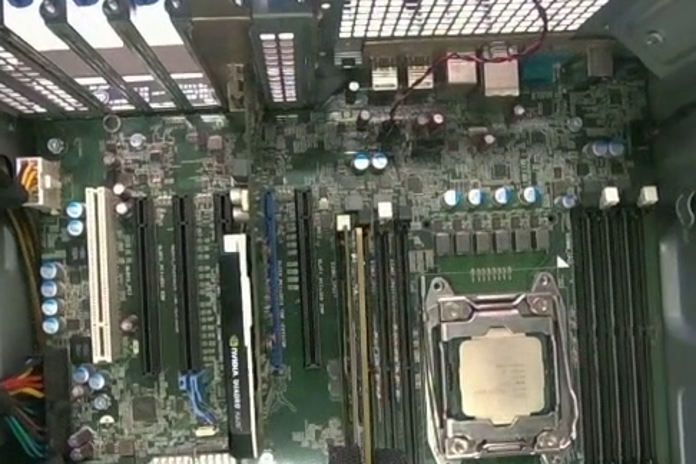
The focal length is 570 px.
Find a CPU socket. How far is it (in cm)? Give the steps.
Pixel: (499, 383)
Endpoints: (494, 296), (504, 456)
Size in pixels = sqrt((504 - 494)^2 + (456 - 296)^2) = 160 px
Real size ≈ 8.2 cm
Depth = focal length * real size / size in pixels = 570 * 8.2 / 160 = 29.2 cm
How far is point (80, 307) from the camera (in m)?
0.287
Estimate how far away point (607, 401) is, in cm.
29.3
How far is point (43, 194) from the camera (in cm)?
26.8
